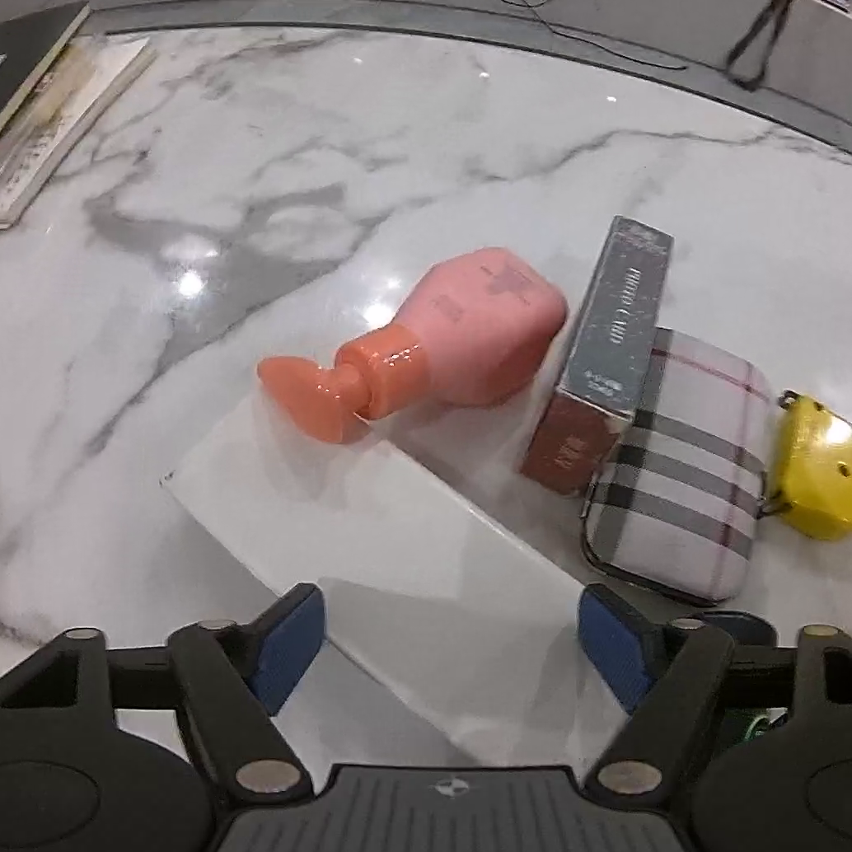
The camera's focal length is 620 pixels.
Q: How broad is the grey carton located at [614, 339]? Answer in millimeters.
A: 25 millimeters
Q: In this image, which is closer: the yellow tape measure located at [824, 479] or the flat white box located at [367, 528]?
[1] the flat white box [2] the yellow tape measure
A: 1
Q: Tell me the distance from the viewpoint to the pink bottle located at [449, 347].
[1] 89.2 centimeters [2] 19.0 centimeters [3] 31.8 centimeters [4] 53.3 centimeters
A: 2
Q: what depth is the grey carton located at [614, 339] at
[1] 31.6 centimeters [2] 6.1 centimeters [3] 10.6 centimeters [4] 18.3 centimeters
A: 4
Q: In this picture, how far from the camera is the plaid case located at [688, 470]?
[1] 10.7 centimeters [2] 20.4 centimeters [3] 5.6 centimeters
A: 2
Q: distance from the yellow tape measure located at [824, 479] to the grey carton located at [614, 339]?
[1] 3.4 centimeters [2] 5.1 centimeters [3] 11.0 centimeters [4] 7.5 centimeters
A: 3
